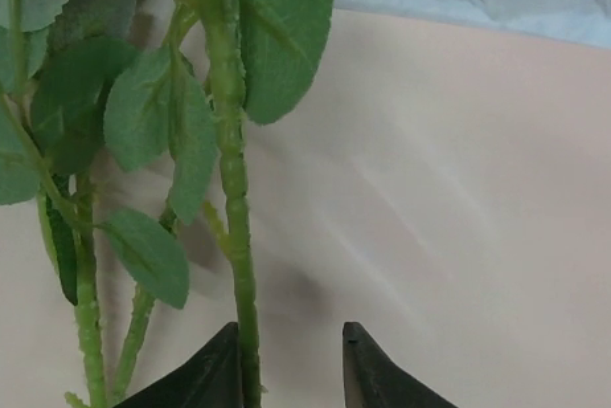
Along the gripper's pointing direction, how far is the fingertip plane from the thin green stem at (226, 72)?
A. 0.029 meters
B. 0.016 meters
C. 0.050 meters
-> B. 0.016 meters
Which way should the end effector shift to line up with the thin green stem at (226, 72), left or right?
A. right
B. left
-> B. left
